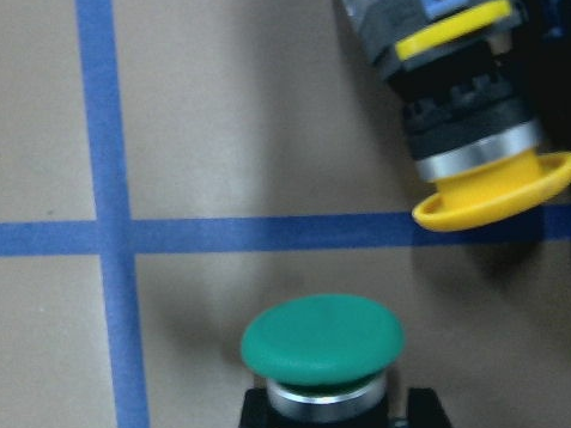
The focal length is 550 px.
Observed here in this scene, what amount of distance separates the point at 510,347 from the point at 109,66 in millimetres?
140

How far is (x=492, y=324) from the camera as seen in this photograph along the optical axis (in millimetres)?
160

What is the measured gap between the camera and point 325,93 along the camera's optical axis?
0.153 meters

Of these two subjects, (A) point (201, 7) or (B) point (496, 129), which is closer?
(B) point (496, 129)

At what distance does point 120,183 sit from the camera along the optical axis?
16.0 centimetres

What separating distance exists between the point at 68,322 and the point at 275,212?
70mm

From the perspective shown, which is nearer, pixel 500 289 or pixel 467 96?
pixel 467 96

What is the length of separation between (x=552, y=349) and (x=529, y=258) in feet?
0.093

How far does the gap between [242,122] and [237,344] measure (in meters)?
0.066

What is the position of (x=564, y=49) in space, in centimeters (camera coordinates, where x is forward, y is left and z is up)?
(12.6, -6.5, 3.8)

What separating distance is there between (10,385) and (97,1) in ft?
0.383

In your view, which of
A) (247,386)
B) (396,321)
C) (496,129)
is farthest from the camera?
(247,386)

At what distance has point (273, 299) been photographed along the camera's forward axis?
16.3 centimetres

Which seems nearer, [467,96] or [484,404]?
[467,96]

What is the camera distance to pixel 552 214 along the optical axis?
0.153 metres

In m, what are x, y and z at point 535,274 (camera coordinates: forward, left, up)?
(0.156, -0.072, -0.017)

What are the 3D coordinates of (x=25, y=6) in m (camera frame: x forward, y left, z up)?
(0.154, 0.071, 0.057)

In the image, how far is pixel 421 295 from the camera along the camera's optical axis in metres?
0.160

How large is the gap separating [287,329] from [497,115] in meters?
0.073

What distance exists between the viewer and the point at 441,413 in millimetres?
138

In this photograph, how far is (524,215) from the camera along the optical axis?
0.154 metres

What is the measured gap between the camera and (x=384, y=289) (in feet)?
0.526

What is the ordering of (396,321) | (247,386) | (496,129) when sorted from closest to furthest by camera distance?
(496,129), (396,321), (247,386)
